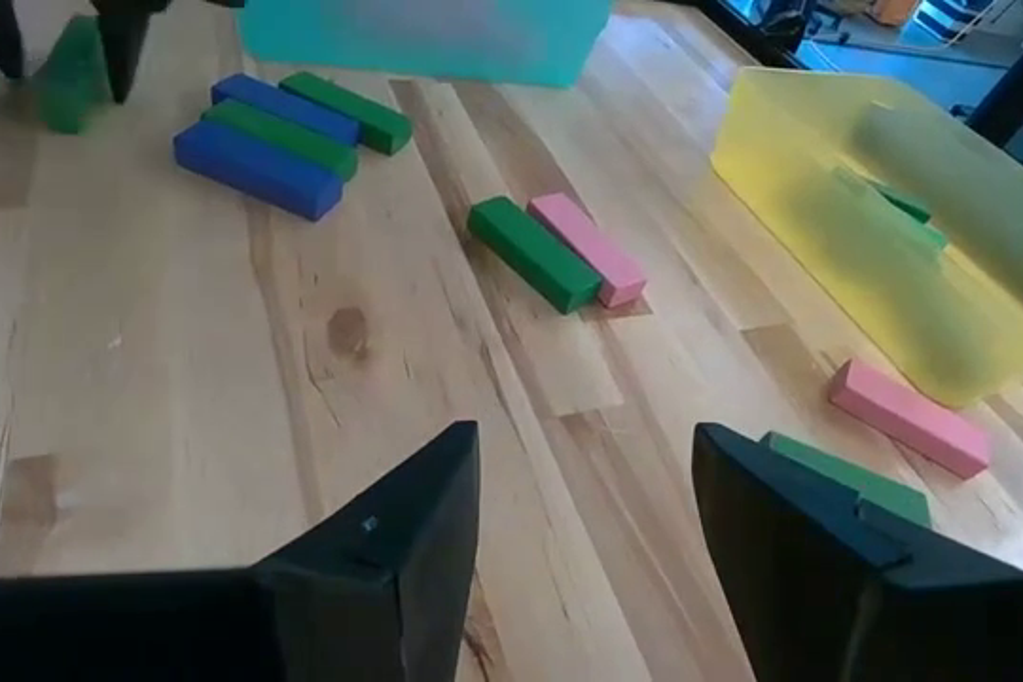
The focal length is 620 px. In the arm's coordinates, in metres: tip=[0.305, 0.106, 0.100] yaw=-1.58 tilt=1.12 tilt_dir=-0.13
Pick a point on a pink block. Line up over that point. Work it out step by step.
Pink block: pixel (552, 207)
Going straight down, the gripper lands at: (493, 643)
Offset right in the picture ≈ 0.018 m
Offset up in the picture ≈ 0.220 m
Picture right, in the arm's axes = (cos(yaw), sin(yaw)) = (cos(-1.58), sin(-1.58)) = (-0.009, -1.000)
Picture up, in the arm's axes = (-sin(yaw), cos(yaw)) = (1.000, -0.009)
Move = offset right * picture right + offset up * picture up = 0.018 * (-0.009, -1.000) + 0.220 * (1.000, -0.009) = (0.220, -0.020) m
Goal = tip + move = (0.305, 0.106) + (0.220, -0.020) = (0.525, 0.086) m
Length of the move = sqrt(0.220^2 + (-0.020)^2) = 0.221 m
Lined up before moving (within 0.02 m)? 0.221 >= 0.02, so no
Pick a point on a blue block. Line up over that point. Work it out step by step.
Blue block: pixel (287, 180)
Going straight down, the gripper lands at: (493, 643)
Offset right in the picture ≈ -0.114 m
Offset up in the picture ≈ 0.194 m
Picture right, in the arm's axes = (cos(yaw), sin(yaw)) = (cos(-1.58), sin(-1.58)) = (-0.009, -1.000)
Picture up, in the arm's axes = (-sin(yaw), cos(yaw)) = (1.000, -0.009)
Move = offset right * picture right + offset up * picture up = -0.114 * (-0.009, -1.000) + 0.194 * (1.000, -0.009) = (0.195, 0.112) m
Goal = tip + move = (0.305, 0.106) + (0.195, 0.112) = (0.500, 0.218) m
Length of the move = sqrt(0.195^2 + 0.112^2) = 0.225 m
Lined up before moving (within 0.02 m)? 0.225 >= 0.02, so no
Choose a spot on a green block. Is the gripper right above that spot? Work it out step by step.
Green block: pixel (508, 230)
Going straight down, the gripper lands at: (493, 643)
Offset right in the picture ≈ -0.006 m, after correcting for the viewing angle (in raw pixels, the point is right of the landing spot)
Offset up in the picture ≈ 0.193 m
Picture right, in the arm's axes = (cos(yaw), sin(yaw)) = (cos(-1.58), sin(-1.58)) = (-0.009, -1.000)
Picture up, in the arm's axes = (-sin(yaw), cos(yaw)) = (1.000, -0.009)
Move = offset right * picture right + offset up * picture up = -0.006 * (-0.009, -1.000) + 0.193 * (1.000, -0.009) = (0.193, 0.004) m
Goal = tip + move = (0.305, 0.106) + (0.193, 0.004) = (0.498, 0.110) m
Length of the move = sqrt(0.193^2 + 0.004^2) = 0.193 m
Lined up (within 0.02 m)? 0.193 >= 0.02, so no
